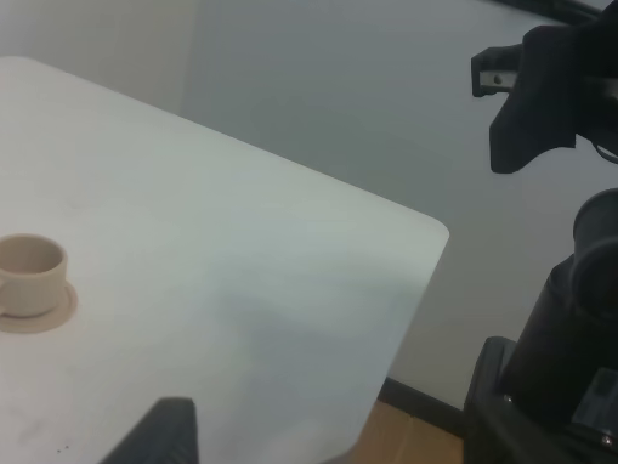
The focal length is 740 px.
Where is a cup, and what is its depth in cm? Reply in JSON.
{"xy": [26, 265], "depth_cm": 50.7}
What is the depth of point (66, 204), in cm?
63.0
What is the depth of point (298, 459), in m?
0.457
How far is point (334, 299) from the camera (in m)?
0.612
